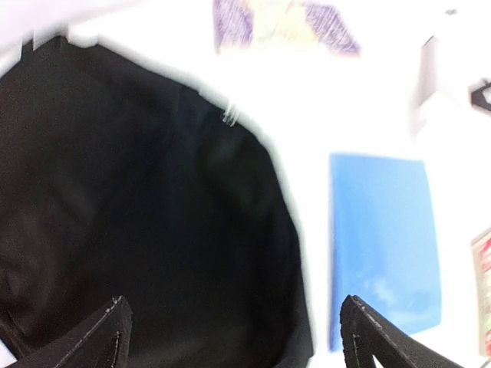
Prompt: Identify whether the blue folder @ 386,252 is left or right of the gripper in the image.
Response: Right

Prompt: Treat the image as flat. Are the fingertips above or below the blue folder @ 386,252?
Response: Below

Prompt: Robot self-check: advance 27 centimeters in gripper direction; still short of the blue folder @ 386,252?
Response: No

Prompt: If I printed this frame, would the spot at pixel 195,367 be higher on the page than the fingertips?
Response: No

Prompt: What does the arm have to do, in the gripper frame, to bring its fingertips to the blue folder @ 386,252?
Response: Right 17.1 centimeters, down 10.4 centimeters, forward 14.0 centimeters

